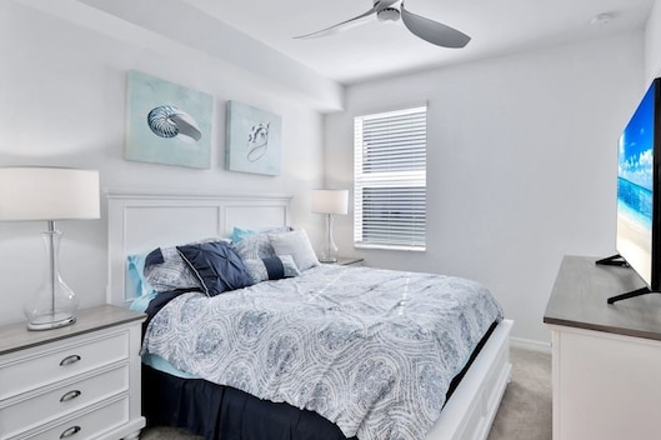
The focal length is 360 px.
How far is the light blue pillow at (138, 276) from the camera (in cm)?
242.8
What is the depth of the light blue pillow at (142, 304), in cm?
231.4
